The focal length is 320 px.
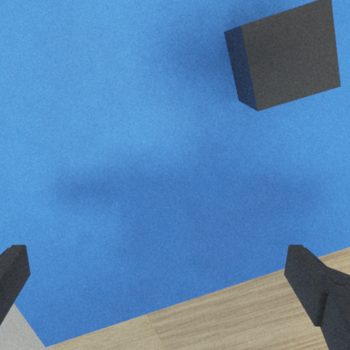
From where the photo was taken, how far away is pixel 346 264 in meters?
0.308

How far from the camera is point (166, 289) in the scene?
309mm

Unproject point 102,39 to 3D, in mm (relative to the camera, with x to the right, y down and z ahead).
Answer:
(-53, -98, 230)

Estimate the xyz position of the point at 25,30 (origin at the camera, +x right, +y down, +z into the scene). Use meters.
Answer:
(-0.107, -0.104, 0.225)

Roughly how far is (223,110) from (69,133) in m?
0.123

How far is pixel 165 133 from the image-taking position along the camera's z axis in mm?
256

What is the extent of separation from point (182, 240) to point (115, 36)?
177 millimetres

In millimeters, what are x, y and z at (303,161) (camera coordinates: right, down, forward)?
(105, -11, 270)

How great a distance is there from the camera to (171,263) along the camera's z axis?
0.981ft

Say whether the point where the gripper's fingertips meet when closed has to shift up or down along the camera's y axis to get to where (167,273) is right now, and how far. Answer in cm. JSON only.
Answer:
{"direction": "down", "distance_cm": 6.2}

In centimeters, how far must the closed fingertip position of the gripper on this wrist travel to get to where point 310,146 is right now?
19.6

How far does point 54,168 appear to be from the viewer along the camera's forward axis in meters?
0.262

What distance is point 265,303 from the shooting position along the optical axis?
1.052 ft

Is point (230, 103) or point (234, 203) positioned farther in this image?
point (234, 203)

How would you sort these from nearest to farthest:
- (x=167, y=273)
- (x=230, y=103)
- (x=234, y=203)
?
(x=230, y=103), (x=234, y=203), (x=167, y=273)

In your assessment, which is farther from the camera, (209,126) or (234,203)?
(234,203)

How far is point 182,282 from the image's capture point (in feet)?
1.008

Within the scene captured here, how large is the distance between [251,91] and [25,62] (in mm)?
164

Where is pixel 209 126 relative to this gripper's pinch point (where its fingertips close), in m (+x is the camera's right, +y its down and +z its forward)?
(0.033, -0.069, 0.139)

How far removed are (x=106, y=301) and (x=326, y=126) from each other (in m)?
0.253

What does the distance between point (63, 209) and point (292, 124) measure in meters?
0.203

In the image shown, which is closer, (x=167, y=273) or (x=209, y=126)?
(x=209, y=126)

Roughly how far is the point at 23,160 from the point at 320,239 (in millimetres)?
268

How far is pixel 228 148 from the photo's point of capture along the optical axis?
26.3 centimetres

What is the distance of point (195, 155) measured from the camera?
26.4 centimetres

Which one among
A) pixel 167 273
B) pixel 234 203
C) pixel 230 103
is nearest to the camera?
pixel 230 103
